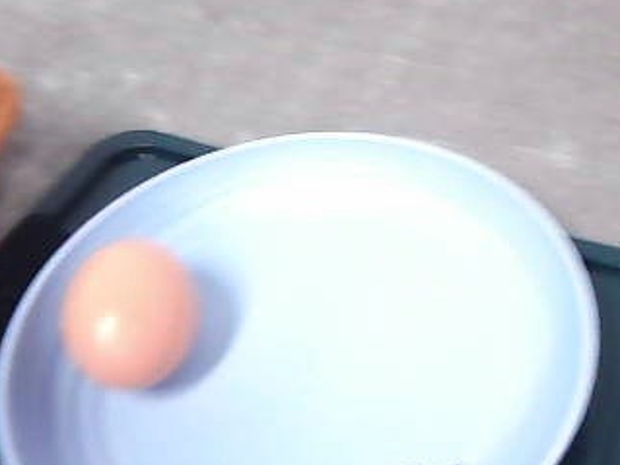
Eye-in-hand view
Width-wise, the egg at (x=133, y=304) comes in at 44 millimetres.
